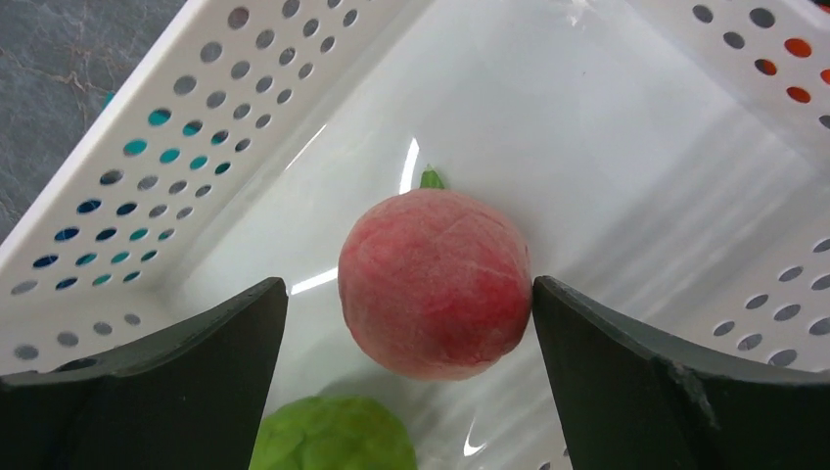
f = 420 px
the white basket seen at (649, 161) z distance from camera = 17.5 centimetres
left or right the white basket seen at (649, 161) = right
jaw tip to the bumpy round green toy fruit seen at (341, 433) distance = 6.7 centimetres
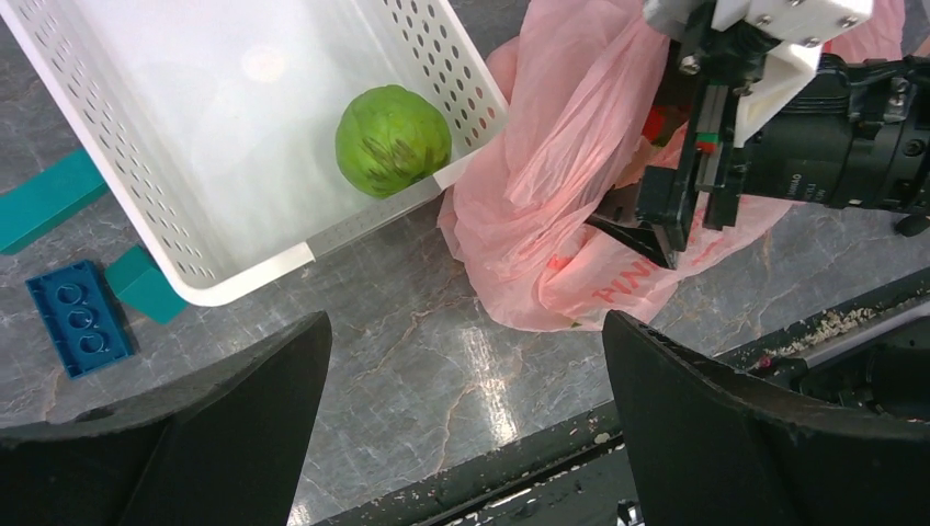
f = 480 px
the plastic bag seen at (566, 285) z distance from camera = 29.2 centimetres
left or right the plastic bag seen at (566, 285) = right
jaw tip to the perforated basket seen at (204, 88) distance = 28.2 centimetres
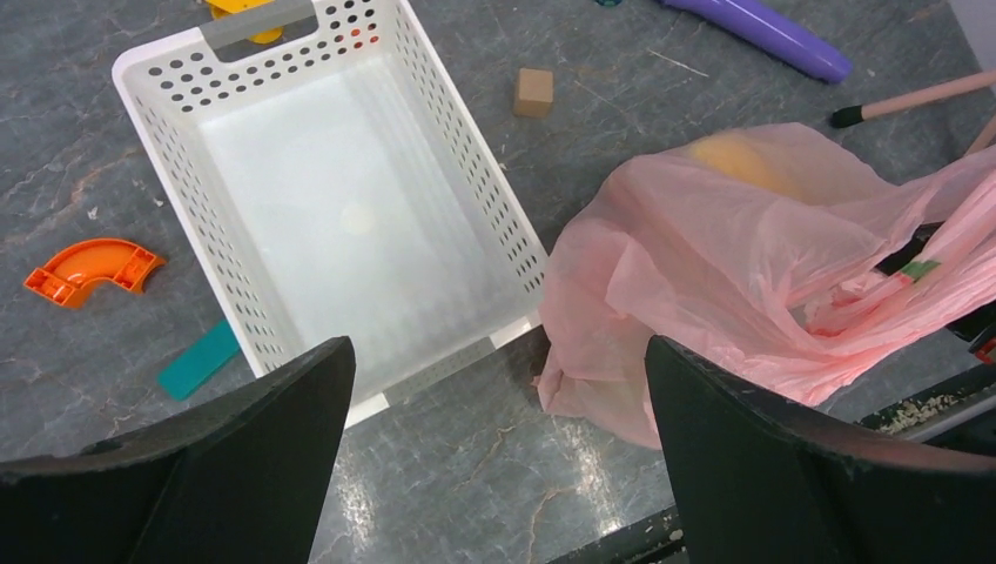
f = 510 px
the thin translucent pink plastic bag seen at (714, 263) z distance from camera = 26.1 centimetres
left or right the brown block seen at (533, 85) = right
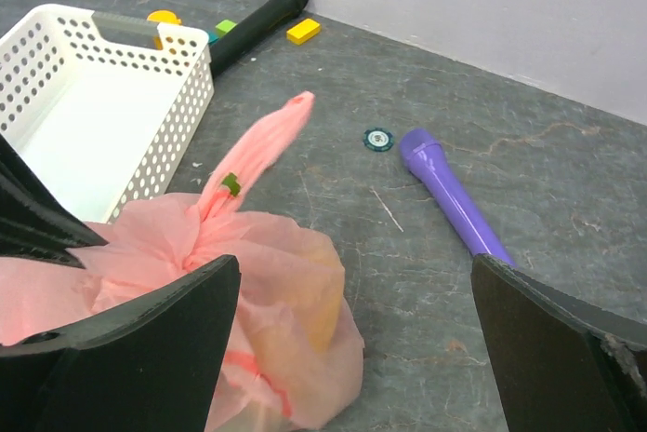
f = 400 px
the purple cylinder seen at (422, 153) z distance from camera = 46.3 centimetres
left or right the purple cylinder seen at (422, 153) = right
